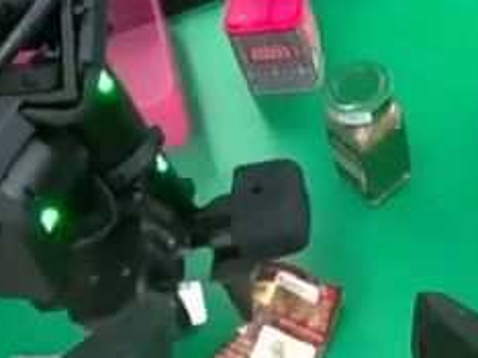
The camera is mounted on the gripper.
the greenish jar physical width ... 51 mm
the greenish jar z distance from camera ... 416 mm
